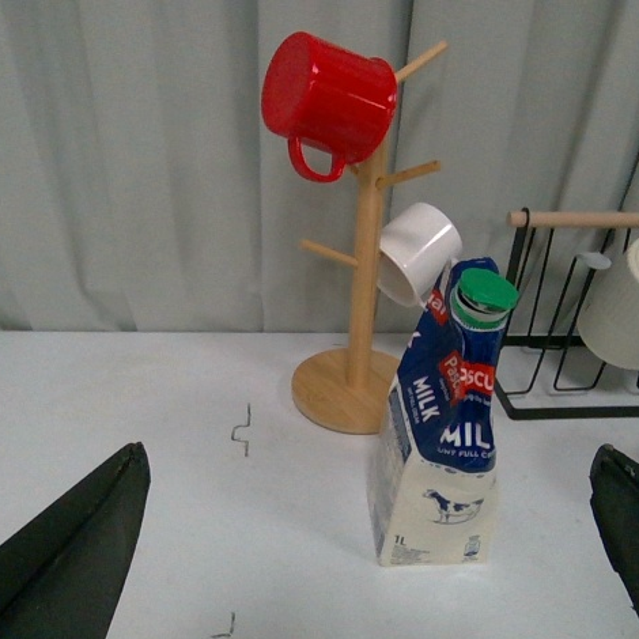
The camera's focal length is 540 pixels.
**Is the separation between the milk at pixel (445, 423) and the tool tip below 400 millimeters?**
yes

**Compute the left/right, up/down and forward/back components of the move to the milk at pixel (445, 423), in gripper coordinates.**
65 millimeters to the right, 120 millimeters down, 154 millimeters forward

